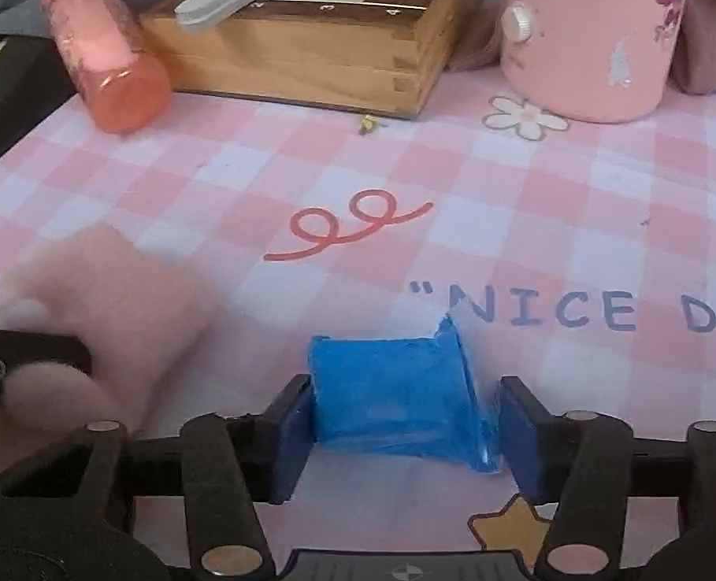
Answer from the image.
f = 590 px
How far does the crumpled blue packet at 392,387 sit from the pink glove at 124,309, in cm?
~8.1 centimeters
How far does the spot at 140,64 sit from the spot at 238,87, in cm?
~4.8 centimeters
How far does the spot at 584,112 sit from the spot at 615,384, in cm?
~13.1 centimeters
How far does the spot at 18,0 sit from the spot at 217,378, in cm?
~31.4 centimeters
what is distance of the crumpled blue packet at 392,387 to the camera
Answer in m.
~0.128 meters
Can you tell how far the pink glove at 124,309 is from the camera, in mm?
~157 millimeters
